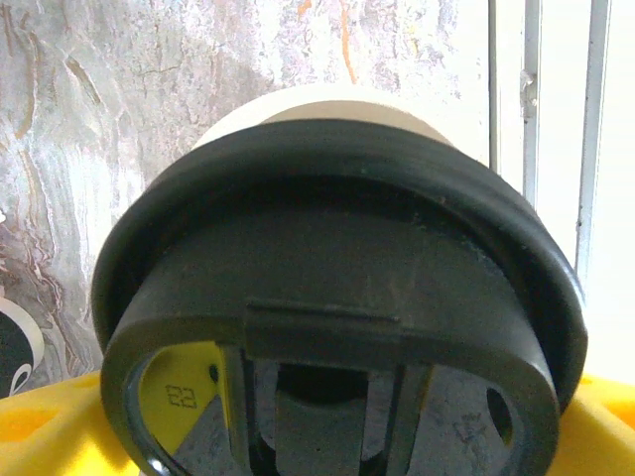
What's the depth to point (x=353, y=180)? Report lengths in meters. Its depth is about 0.063 m.
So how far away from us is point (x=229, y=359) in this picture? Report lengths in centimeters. 6.0 cm, roughly.
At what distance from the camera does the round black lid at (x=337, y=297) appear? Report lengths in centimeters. Estimated at 5.2 cm.
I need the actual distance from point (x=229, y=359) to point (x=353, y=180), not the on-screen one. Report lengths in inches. About 1.3 in, straight-line.
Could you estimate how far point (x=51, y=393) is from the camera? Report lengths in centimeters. That's 7.5 cm.
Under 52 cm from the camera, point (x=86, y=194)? yes
